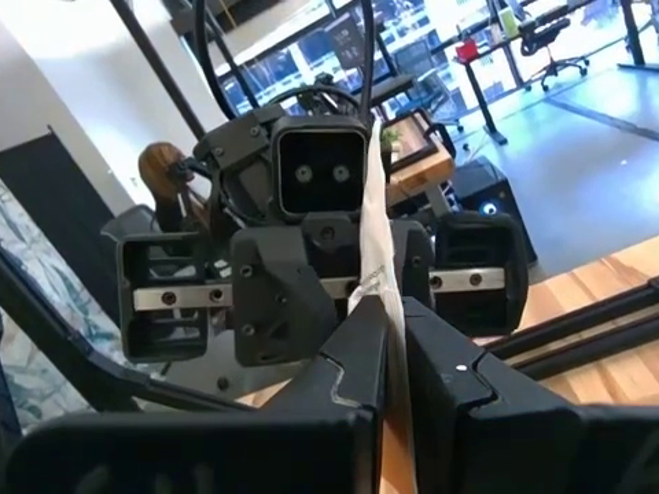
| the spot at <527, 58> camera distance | 4.3 m. |
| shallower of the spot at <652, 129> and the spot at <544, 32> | The spot at <652, 129>. |
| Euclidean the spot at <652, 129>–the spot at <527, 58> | 1.8 m. |
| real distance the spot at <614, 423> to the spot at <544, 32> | 5.1 m. |
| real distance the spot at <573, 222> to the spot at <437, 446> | 2.7 m. |
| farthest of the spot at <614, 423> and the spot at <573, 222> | The spot at <573, 222>. |
